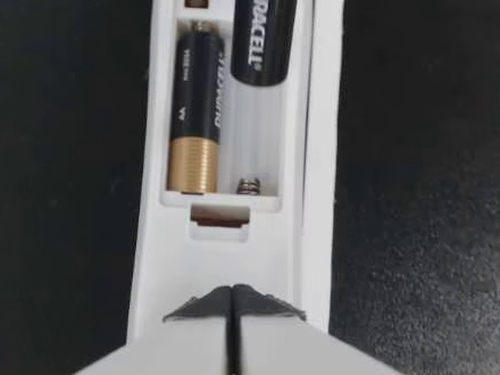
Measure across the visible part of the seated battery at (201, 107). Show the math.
Physical size ≈ 1.3 cm
Endpoints: (172, 106), (221, 109)
Apparent size = √((221 − 172)² + (109 − 106)²) = 49 px
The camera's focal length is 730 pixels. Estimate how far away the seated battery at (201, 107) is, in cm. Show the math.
Depth = focal length × physical size ÷ apparent size = 730 × 1.3 ÷ 49 = 19.4 cm
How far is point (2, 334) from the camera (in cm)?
21.5
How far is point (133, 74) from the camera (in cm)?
22.9
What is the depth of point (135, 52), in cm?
23.0
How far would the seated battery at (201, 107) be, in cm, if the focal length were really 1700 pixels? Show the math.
Depth = focal length × physical size ÷ apparent size = 1700 × 1.3 ÷ 49 = 45.1 cm
